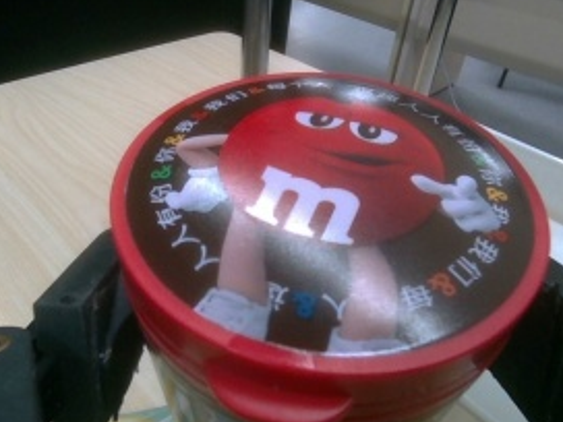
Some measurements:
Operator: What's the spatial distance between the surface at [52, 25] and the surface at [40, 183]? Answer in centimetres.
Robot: 40.8 centimetres
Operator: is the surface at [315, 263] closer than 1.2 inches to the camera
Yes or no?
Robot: no
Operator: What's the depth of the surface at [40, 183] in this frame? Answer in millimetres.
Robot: 361 millimetres
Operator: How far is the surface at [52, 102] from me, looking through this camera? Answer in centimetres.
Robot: 46.6 centimetres
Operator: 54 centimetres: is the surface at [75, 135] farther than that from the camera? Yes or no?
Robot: no
